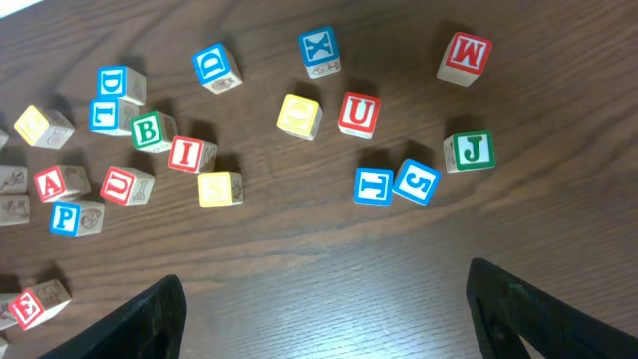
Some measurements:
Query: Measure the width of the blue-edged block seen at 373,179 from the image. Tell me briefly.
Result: About 2.9 cm.
